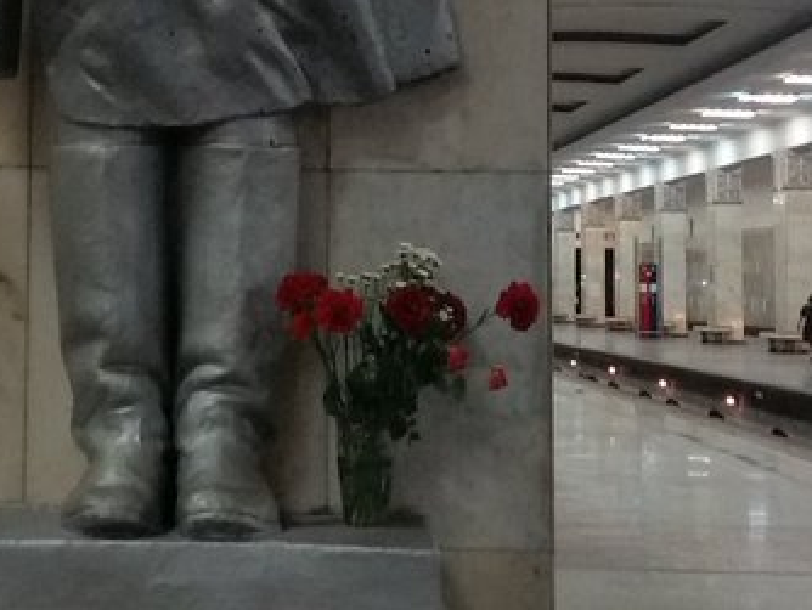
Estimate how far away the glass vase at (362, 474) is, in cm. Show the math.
Endpoints: (363, 425), (363, 527)
True span ≈ 17.1 cm
Apparent span = 527 - 425 = 102 px
Focal length ≈ 2200 px
Distance = focal length · true span / apparent span = 2200 · 17.1 / 102 = 368.8 cm
